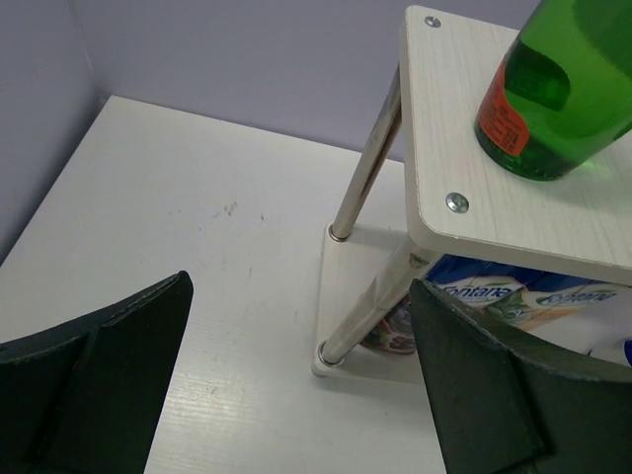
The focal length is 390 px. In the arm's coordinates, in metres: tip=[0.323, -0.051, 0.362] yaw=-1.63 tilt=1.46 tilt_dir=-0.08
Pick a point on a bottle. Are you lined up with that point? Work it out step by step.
Bottle: at (556, 104)
Where the gripper would land if lowered vertically: (248, 420)
Gap right in the image ≈ 0.105 m
Gap up in the image ≈ 0.079 m
Image right, in the arm's axes = (cos(yaw), sin(yaw)) = (cos(-1.63), sin(-1.63)) = (-0.059, -0.998)
Image up, in the arm's axes = (-sin(yaw), cos(yaw)) = (0.998, -0.059)
Move = gap right * image right + gap up * image up = 0.105 * (-0.059, -0.998) + 0.079 * (0.998, -0.059) = (0.073, -0.109) m
New position = tip + move = (0.323, -0.051) + (0.073, -0.109) = (0.396, -0.160) m
Length of the move = sqrt(0.073^2 + (-0.109)^2) = 0.131 m
Lined up (within 0.02 m)? 0.131 >= 0.02, so no
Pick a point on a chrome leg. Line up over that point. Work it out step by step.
Chrome leg: at (382, 135)
Where the gripper would land if lowered vertically: (248, 420)
Gap right in the image ≈ 0.085 m
Gap up in the image ≈ 0.207 m
Image right, in the arm's axes = (cos(yaw), sin(yaw)) = (cos(-1.63), sin(-1.63)) = (-0.059, -0.998)
Image up, in the arm's axes = (-sin(yaw), cos(yaw)) = (0.998, -0.059)
Move = gap right * image right + gap up * image up = 0.085 * (-0.059, -0.998) + 0.207 * (0.998, -0.059) = (0.202, -0.097) m
New position = tip + move = (0.323, -0.051) + (0.202, -0.097) = (0.525, -0.148) m
Length of the move = sqrt(0.202^2 + (-0.097)^2) = 0.224 m
Lined up before moving (within 0.02 m)? 0.224 >= 0.02, so no
